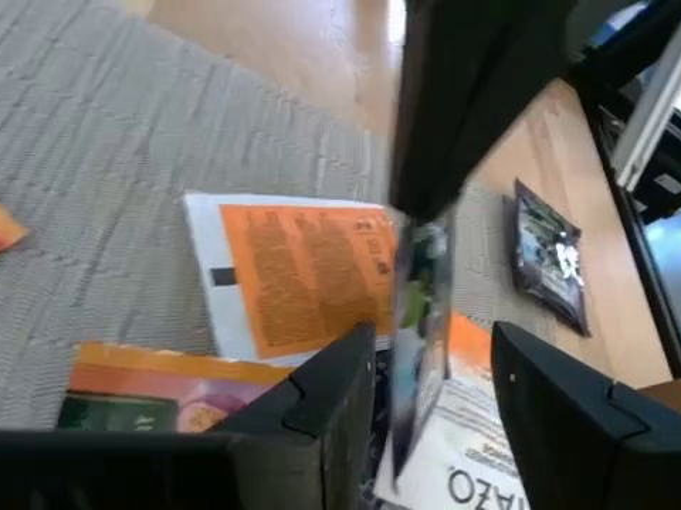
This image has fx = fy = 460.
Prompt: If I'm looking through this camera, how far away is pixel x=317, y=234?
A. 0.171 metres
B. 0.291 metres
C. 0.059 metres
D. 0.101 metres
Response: A

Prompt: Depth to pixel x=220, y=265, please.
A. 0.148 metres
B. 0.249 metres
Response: A

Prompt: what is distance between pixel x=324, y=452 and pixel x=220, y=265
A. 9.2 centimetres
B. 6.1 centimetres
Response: A

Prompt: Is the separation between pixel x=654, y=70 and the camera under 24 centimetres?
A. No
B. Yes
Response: A

